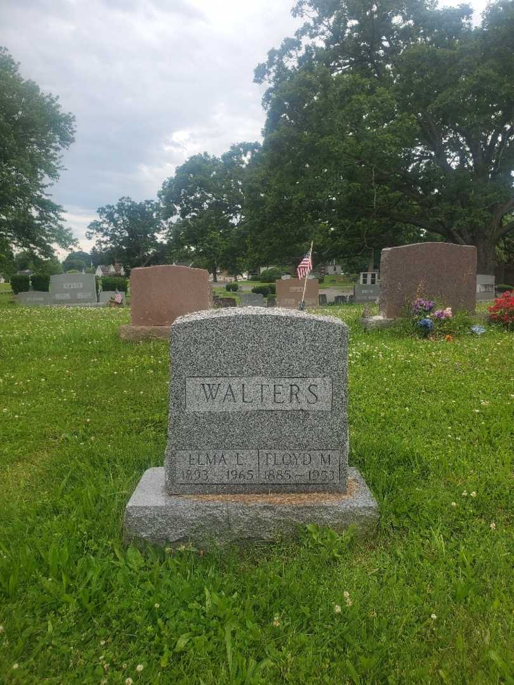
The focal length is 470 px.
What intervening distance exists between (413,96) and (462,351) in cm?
1799

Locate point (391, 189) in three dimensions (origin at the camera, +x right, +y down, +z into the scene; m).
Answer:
(6.80, -7.70, 23.86)

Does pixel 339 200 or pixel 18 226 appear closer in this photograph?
pixel 339 200

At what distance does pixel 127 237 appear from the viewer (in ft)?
225

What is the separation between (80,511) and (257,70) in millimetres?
25688

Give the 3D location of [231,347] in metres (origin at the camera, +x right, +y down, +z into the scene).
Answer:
(-0.16, 0.03, 2.96)

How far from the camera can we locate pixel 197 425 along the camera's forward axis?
3.03 m

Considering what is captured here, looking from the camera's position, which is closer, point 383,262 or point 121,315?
point 383,262

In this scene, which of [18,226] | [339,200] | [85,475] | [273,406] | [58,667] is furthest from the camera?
[18,226]

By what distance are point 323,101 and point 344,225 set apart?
608 cm

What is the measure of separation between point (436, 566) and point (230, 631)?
1.22 m

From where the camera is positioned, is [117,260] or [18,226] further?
[117,260]

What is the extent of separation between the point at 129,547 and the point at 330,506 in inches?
48.9

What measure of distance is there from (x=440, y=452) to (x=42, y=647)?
3043 mm

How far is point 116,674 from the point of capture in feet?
6.72

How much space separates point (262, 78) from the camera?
24047 mm

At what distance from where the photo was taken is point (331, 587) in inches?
101

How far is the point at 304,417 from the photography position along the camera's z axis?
3.03 metres

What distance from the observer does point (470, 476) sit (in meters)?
3.47

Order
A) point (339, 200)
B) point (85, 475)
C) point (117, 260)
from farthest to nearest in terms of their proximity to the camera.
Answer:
1. point (117, 260)
2. point (339, 200)
3. point (85, 475)

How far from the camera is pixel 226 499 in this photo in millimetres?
3012

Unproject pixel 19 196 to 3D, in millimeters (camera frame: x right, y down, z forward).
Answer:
(-12982, -7977, 25906)

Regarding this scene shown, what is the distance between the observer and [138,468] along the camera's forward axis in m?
3.84
